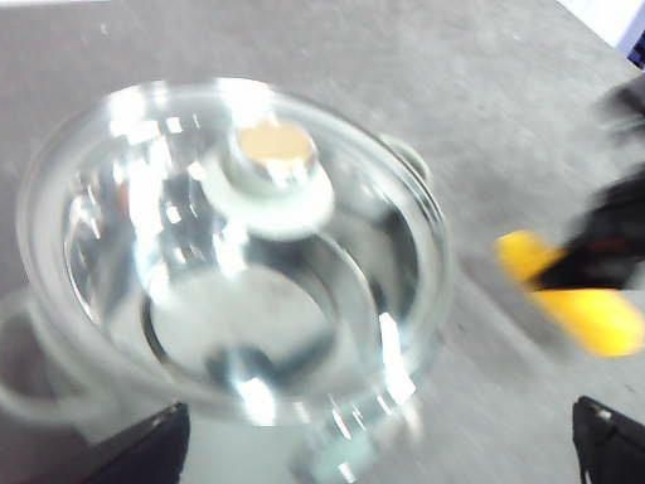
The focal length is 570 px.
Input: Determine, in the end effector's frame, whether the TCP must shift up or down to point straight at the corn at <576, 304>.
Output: Down
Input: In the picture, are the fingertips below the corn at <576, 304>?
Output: Yes
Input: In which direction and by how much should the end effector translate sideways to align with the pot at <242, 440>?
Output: Left by 69 mm
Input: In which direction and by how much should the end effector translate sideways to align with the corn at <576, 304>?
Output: Right by 149 mm
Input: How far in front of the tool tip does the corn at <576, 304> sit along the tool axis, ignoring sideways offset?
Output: ~296 mm
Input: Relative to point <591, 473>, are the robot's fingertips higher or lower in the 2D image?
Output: Higher
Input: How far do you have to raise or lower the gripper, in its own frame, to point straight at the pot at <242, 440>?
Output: Down by 92 mm
